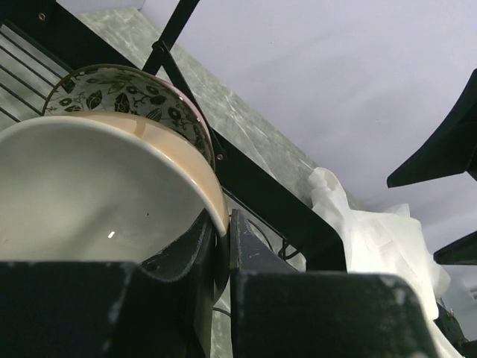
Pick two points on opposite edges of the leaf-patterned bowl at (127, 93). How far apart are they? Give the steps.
Physical size ≈ 9.3 cm
Edge pixels: (58, 82), (207, 130)
Size in pixels = √((207 - 58)² + (130 - 82)²) = 157 px
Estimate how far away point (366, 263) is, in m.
0.434
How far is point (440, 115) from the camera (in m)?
0.521
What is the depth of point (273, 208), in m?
0.294
